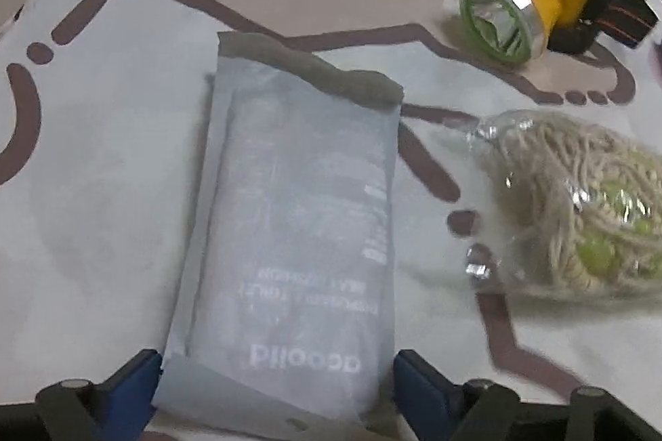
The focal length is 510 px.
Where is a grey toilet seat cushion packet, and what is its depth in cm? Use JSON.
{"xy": [284, 293], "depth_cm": 15.6}
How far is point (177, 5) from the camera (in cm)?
23.6
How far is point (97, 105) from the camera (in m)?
0.210
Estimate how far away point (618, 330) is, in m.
0.165
